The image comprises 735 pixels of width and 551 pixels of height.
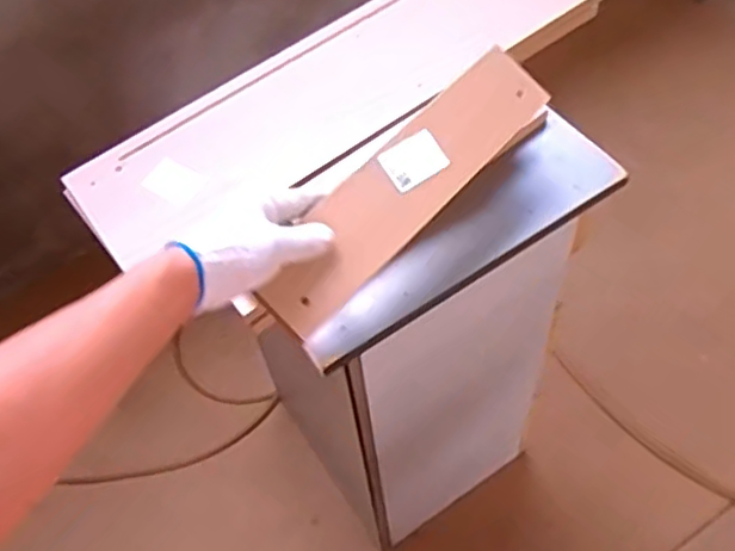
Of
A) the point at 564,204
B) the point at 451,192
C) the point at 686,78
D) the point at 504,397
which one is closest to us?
the point at 451,192

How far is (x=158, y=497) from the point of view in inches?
58.59

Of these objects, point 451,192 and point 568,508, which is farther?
point 568,508

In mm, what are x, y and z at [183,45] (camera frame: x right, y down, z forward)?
(-377, -470, 1493)

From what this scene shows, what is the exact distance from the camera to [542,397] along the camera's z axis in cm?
143.8

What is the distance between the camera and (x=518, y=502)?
4.713 ft

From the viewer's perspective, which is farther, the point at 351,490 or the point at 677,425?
the point at 677,425

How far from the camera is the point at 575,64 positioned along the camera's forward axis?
2.07 meters

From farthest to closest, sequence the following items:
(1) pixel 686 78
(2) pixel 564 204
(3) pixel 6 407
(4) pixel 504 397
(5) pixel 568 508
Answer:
(1) pixel 686 78 > (5) pixel 568 508 > (4) pixel 504 397 > (2) pixel 564 204 > (3) pixel 6 407

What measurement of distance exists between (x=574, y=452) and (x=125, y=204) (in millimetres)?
964

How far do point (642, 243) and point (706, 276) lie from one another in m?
0.16

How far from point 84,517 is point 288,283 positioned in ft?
3.44

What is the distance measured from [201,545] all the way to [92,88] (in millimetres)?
899

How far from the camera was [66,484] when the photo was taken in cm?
145.9

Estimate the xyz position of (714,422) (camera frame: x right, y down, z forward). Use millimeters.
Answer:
(709, 297, 1652)

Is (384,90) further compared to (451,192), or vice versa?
(384,90)

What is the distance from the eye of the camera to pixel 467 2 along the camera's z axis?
0.87 meters

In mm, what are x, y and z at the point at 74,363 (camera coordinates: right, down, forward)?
(-189, 56, 483)

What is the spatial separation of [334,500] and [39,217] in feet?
2.97

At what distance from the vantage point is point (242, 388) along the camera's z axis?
1.57 m

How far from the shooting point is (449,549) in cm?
144.1

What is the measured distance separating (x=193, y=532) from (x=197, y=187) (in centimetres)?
89.5

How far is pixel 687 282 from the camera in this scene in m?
1.82
